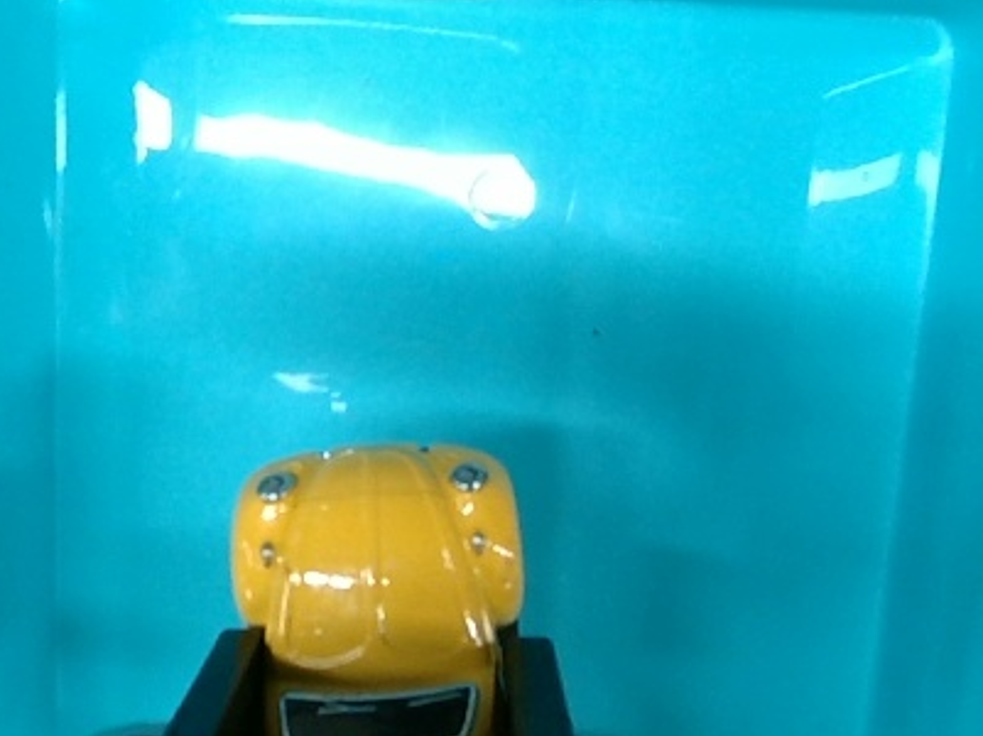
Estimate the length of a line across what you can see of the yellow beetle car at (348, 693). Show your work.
Physical span ≈ 3.5 cm
Edge pixels: (268, 693), (496, 693)
Apparent span = 496 − 268 = 228 px
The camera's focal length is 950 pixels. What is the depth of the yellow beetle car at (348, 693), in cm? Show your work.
Distance from the camera = focal length × physical span ÷ apparent span = 950 × 3.5 ÷ 228 = 14.6 cm
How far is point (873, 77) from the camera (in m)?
0.236
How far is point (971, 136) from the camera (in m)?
0.230
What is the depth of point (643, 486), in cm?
25.0
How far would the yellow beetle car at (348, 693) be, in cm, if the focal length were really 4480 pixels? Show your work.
Distance from the camera = focal length × physical span ÷ apparent span = 4480 × 3.5 ÷ 228 = 68.8 cm
